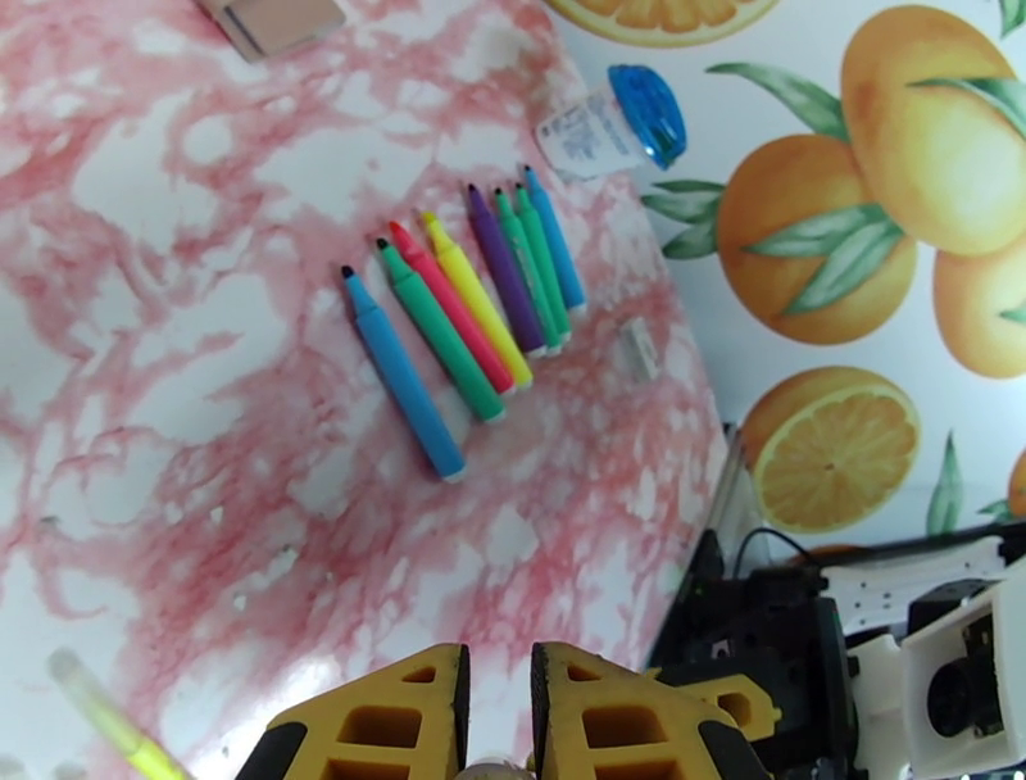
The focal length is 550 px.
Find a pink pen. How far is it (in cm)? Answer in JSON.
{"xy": [418, 258], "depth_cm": 28.8}
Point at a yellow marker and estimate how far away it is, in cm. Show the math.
Position in the image: (454, 261)
Opposite edges: (426, 213), (525, 387)
Span in the image = √((525 − 426)² + (387 − 213)²) = 200 px
Actual span ≈ 12.1 cm
Distance = focal length × actual span / span in the image = 550 × 12.1 / 200 = 33.3 cm
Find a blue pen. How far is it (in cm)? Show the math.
Position in the image: (400, 377)
Opposite edges: (341, 269), (456, 480)
Span in the image = √((456 − 341)² + (480 − 269)²) = 240 px
Actual span ≈ 12.3 cm
Distance = focal length × actual span / span in the image = 550 × 12.3 / 240 = 28.2 cm
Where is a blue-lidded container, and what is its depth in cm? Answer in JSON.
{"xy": [629, 123], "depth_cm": 37.1}
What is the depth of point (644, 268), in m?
0.551
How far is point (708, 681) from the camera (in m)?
0.118
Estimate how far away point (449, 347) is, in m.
0.297
